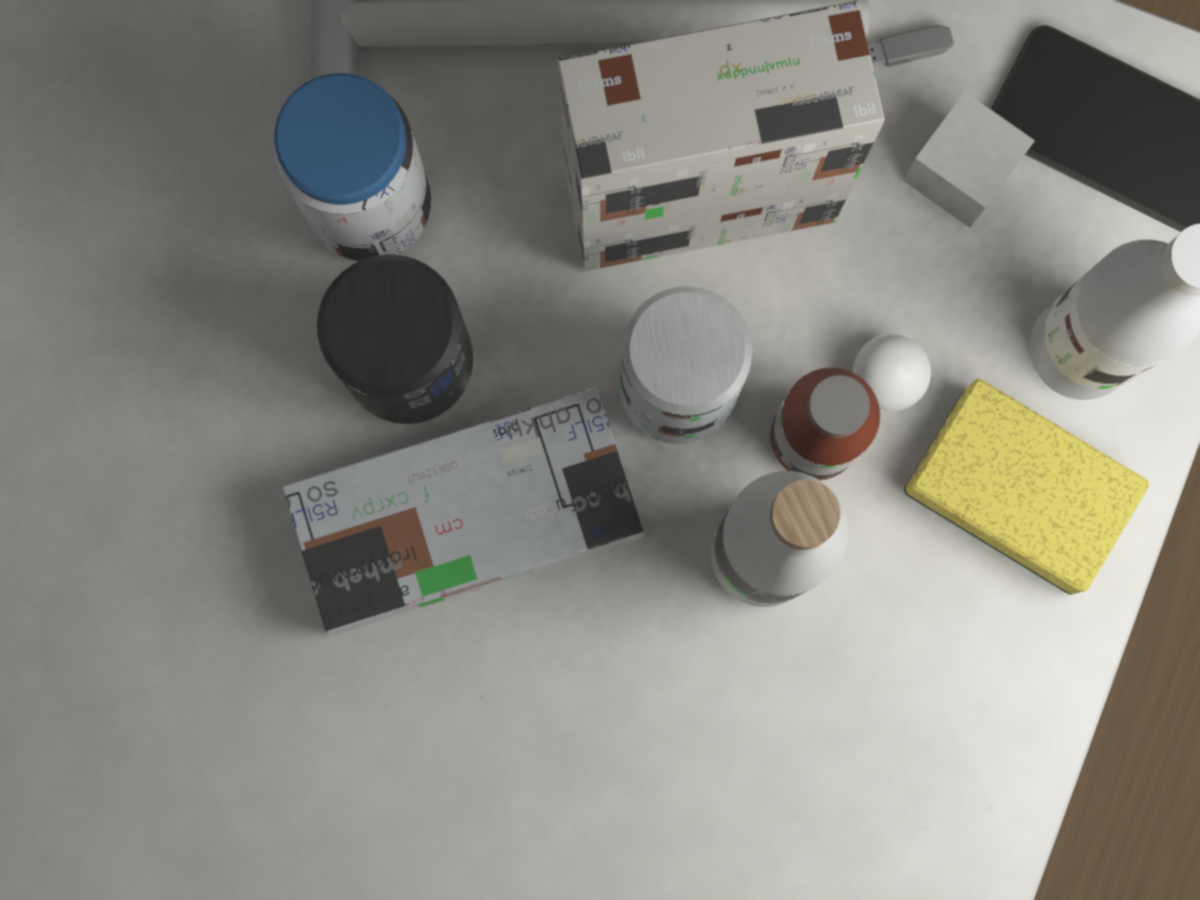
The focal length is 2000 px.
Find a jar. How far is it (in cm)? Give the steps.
Pixel: (352, 166)
Edge pixels: (288, 188), (416, 146)
Size in the image = sqrt((416 - 288)^2 + (188 - 146)^2) = 135 px
Actual size ≈ 6.9 cm
Distance from the camera = focal length * actual size / size in the image = 2000 * 6.9 / 135 = 102.2 cm
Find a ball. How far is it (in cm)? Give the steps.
Pixel: (894, 371)
Edge pixels: (872, 339), (917, 400)
Size in the image = sqrt((917 - 872)^2 + (400 - 339)^2) = 76 px
Actual size ≈ 4.2 cm
Distance from the camera = focal length * actual size / size in the image = 2000 * 4.2 / 76 = 110.5 cm
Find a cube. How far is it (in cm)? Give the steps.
Pixel: (967, 159)
Edge pixels: (935, 203), (999, 116)
Size in the image = sqrt((999 - 935)^2 + (203 - 116)^2) = 108 px
Actual size ≈ 6.0 cm
Distance from the camera = focal length * actual size / size in the image = 2000 * 6.0 / 108 = 111.1 cm
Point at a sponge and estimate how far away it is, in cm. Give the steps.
Pixel: (1026, 487)
Edge pixels: (937, 433), (1116, 541)
Size in the image = sqrt((1116 - 937)^2 + (541 - 433)^2) = 209 px
Actual size ≈ 11.3 cm
Distance from the camera = focal length * actual size / size in the image = 2000 * 11.3 / 209 = 108.1 cm
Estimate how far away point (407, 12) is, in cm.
112.9
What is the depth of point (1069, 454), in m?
1.09
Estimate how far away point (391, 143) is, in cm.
100.4
